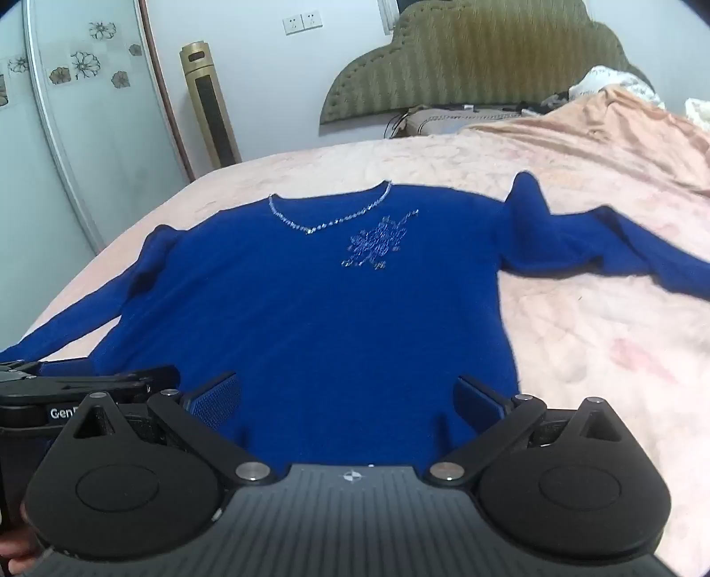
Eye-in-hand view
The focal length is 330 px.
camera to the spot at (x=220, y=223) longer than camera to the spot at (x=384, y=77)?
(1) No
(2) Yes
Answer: (1) No
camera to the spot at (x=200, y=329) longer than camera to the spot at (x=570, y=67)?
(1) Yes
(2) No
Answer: (2) No
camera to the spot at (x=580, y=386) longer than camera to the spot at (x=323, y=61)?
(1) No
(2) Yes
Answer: (1) No
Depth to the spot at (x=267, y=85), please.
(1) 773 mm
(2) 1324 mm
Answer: (2) 1324 mm
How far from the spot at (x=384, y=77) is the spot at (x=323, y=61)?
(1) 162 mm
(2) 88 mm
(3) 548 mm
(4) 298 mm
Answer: (4) 298 mm
